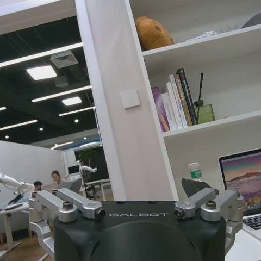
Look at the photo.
**What is the depth value of the surface at (45, 29)? Answer in cm. Digits only.**
409.6

**What is the depth value of the surface at (150, 124)? Answer in cm. Digits only.**
108.8

**What is the depth value of the surface at (226, 21)? Answer in cm. Digits only.**
114.6

